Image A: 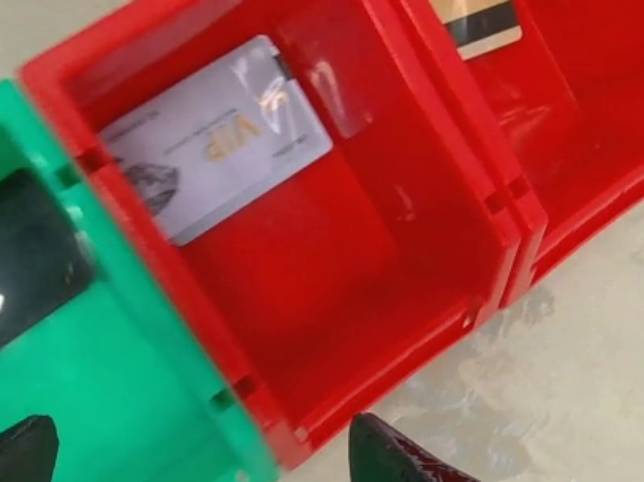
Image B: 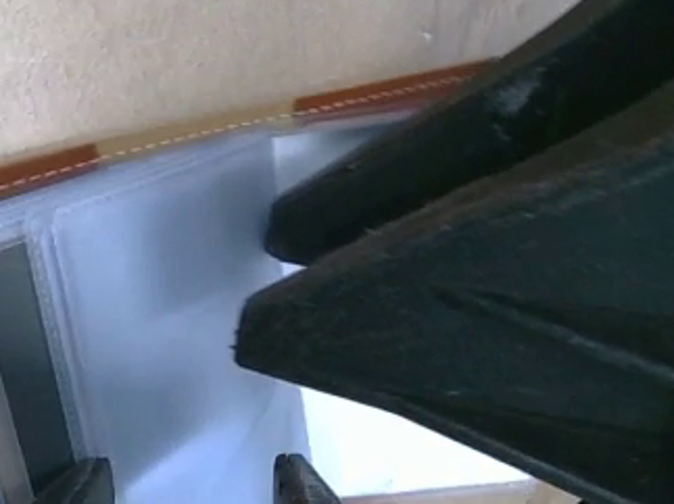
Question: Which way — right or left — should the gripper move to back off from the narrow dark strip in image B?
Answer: right

